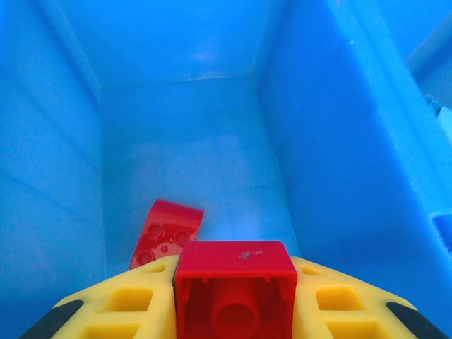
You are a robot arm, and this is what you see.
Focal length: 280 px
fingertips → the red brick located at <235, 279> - 2.4 centimetres
